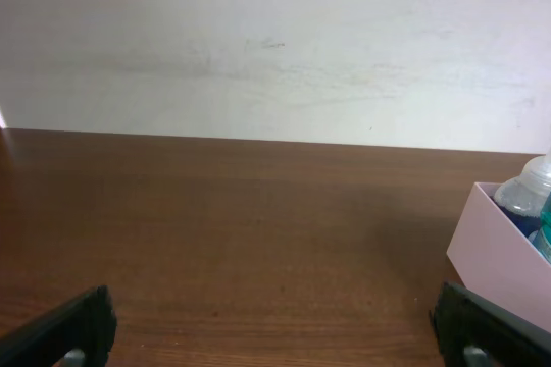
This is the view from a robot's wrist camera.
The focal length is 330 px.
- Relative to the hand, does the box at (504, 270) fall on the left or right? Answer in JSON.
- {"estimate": "right"}
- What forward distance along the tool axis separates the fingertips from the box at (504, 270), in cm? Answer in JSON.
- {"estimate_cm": 14.2}
